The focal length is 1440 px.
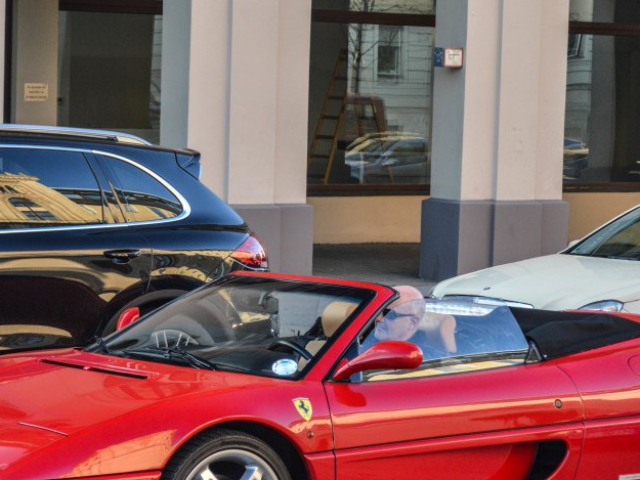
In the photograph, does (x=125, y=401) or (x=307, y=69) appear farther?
(x=307, y=69)

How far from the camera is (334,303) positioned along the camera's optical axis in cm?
610

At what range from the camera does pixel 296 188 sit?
1611 centimetres

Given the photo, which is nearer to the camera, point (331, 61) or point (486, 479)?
point (486, 479)

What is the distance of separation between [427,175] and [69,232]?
12.7 m

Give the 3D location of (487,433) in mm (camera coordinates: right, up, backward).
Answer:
(689, -795, -5897)

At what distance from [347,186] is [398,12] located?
2580mm

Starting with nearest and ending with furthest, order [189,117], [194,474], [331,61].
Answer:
[194,474], [189,117], [331,61]

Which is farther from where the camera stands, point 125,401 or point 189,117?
point 189,117

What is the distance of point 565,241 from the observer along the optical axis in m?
17.9

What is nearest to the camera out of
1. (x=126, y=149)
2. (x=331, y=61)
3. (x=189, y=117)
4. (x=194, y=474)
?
(x=194, y=474)

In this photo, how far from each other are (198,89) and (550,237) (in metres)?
4.91

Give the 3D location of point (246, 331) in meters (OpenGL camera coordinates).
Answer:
(-0.32, -0.39, -6.14)

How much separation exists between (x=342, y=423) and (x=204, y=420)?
608 millimetres

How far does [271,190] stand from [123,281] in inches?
292

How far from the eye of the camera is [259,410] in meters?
5.38

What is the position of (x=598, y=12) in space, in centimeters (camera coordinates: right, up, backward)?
(408, 333, -2124)

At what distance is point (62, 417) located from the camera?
524 cm

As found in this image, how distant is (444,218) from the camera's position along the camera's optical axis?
17.1 meters

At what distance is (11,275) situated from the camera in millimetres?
8141

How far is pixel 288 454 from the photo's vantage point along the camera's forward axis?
5.51 meters

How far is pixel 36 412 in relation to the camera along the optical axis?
533 cm

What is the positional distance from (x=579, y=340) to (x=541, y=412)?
683 mm
